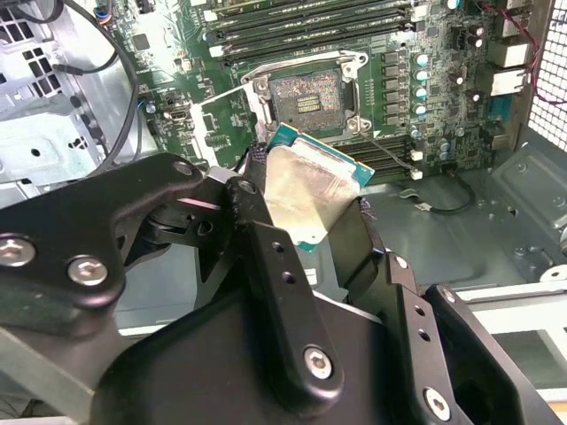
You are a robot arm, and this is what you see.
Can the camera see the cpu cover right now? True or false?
true

